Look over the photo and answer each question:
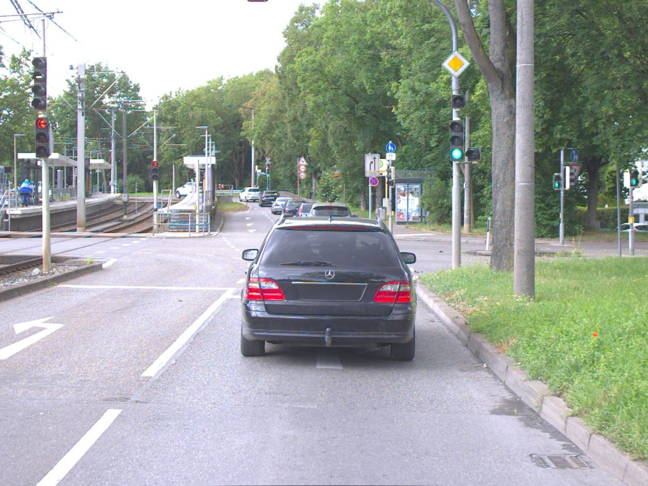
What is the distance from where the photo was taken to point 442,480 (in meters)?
8.20

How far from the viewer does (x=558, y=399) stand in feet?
35.3

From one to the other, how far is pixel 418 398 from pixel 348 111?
67.2 meters

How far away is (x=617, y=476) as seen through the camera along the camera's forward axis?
27.5 ft

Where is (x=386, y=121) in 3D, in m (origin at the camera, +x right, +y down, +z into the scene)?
(3.56, -6.83, 78.54)

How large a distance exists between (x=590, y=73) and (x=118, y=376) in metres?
23.9

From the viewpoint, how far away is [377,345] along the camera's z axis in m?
12.9

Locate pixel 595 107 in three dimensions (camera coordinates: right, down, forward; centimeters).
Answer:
(582, -288, 2977)

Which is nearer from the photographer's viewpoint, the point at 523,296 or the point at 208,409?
the point at 208,409

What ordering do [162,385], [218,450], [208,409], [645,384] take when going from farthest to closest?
[162,385] → [208,409] → [645,384] → [218,450]

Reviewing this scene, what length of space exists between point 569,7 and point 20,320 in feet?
52.1

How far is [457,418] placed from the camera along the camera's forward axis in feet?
35.9

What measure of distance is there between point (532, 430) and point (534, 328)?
14.9 feet

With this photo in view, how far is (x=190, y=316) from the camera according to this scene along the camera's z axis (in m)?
19.1

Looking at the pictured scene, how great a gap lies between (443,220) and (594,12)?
37.8 metres

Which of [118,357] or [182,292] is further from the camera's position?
[182,292]

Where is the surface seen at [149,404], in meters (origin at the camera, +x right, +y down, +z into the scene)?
(-1.38, 1.27, 10.95)

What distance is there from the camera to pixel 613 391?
10019mm

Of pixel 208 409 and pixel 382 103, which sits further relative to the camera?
pixel 382 103

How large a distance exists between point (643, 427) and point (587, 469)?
1.49ft

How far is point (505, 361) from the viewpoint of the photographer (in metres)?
13.7

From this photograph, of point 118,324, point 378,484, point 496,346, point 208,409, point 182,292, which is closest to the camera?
point 378,484

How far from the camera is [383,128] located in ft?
258
